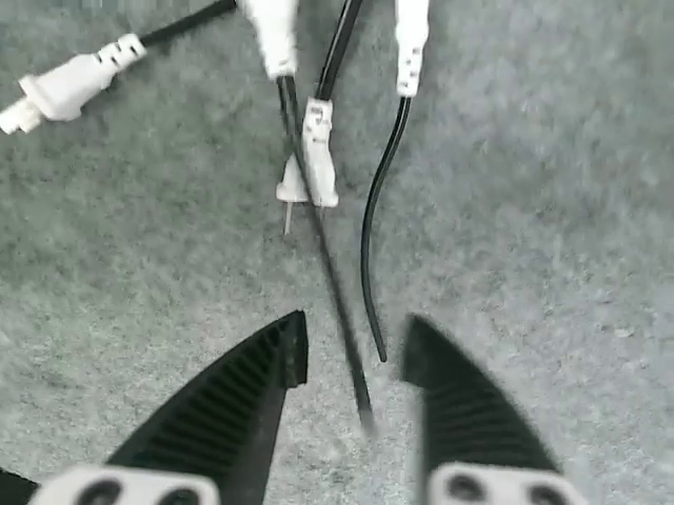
- Is the point at (585, 473) or the point at (119, 273) the nearer one? Return JSON.
- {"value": "point at (119, 273)"}
- Depth-wise, the point at (455, 443) or the point at (135, 120): which comes first? Return JSON.
- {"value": "point at (455, 443)"}
- What distance separates the point at (585, 473) from the point at (119, 273) in m? Return JSON.
- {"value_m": 0.286}
